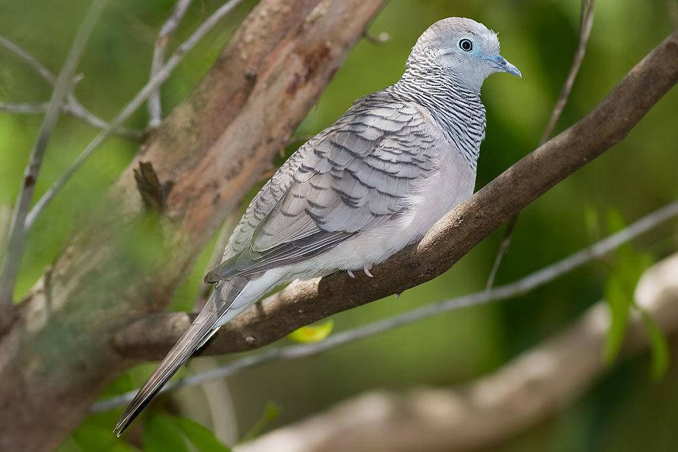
### The bird at (358, 183) length? Roughly is fine. Don't use digits.
two hundred millimetres

### camera to the bird at (358, 183) distance pls
Roughly is fine. Don't use digits.
three hundred ninety-seven millimetres

